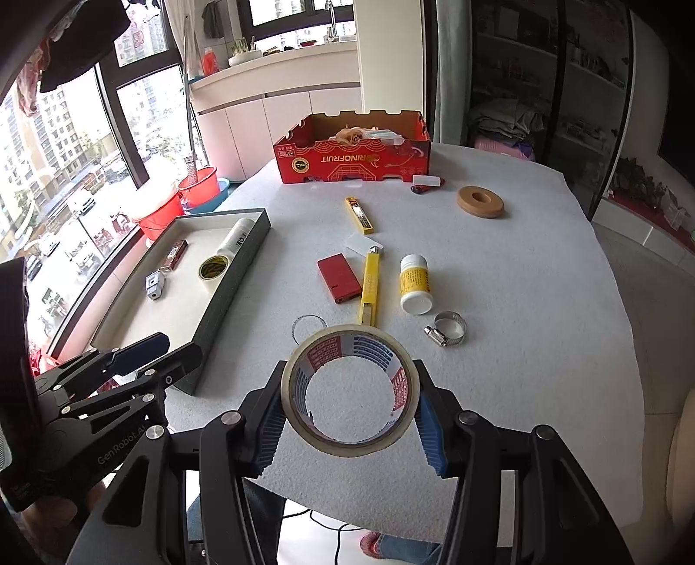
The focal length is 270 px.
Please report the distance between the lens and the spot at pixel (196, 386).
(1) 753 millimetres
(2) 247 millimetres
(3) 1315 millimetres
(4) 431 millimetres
2
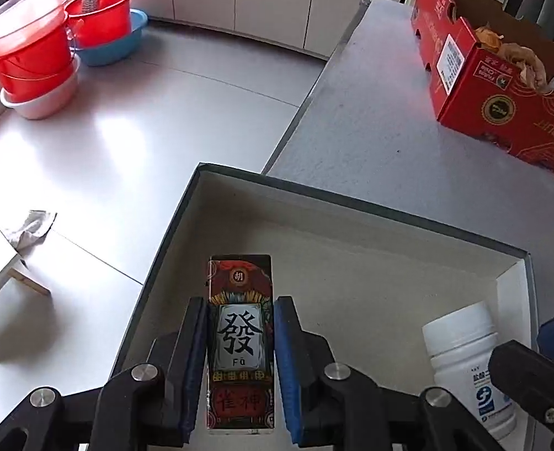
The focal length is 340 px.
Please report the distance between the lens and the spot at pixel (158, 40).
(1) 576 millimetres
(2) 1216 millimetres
2
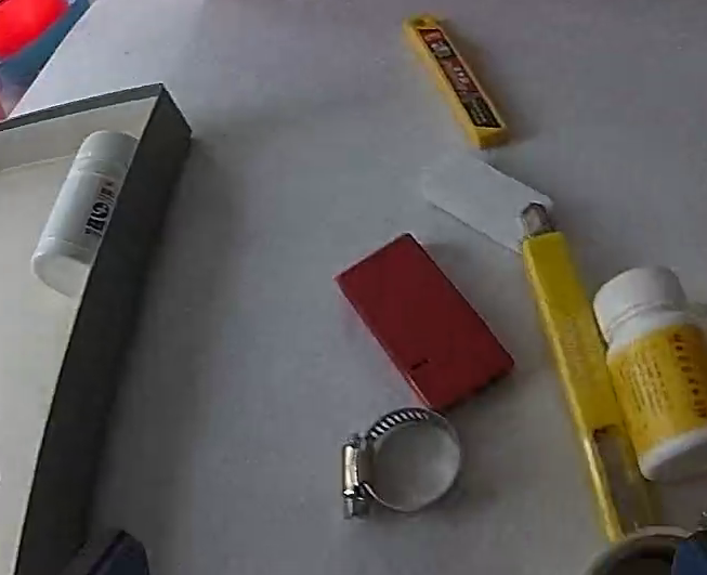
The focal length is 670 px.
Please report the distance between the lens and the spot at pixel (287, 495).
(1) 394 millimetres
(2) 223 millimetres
2
